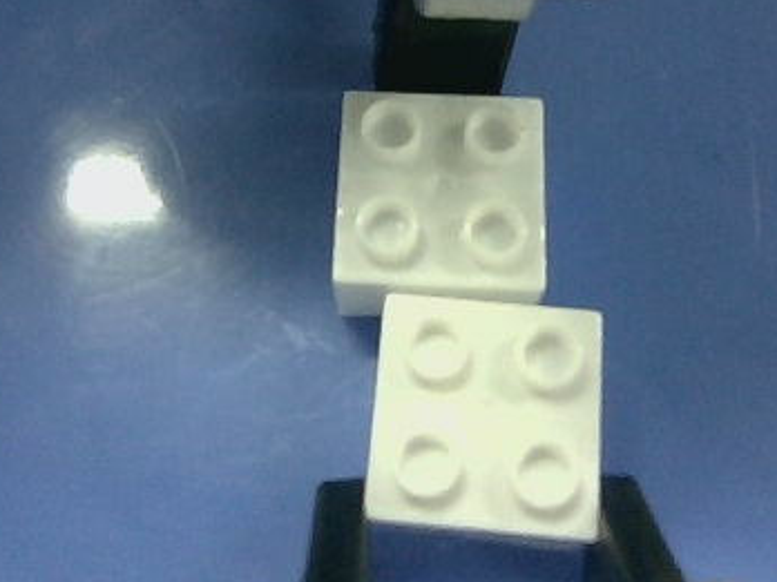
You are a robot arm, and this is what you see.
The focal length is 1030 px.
From the end effector fingertips to the white block at (487,384) it is 3.3 centimetres.
